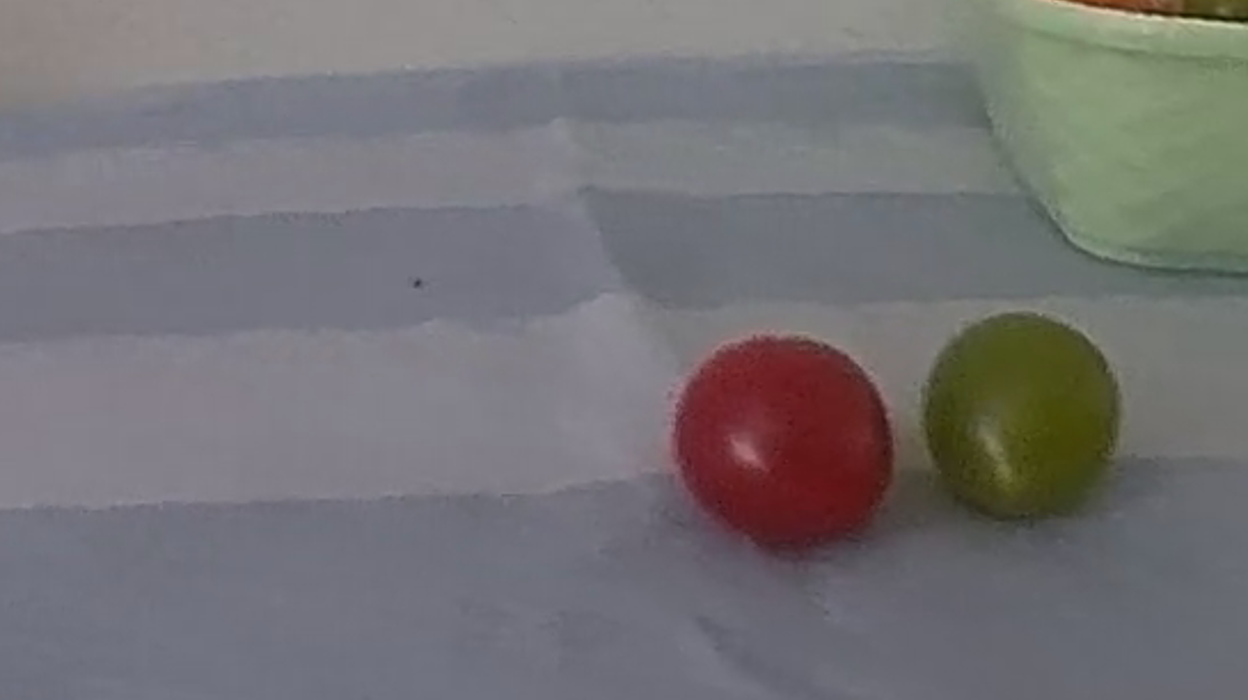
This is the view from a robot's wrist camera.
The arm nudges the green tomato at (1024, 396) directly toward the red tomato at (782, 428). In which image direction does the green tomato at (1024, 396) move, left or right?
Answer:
left
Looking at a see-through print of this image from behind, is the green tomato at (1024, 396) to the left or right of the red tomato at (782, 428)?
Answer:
left
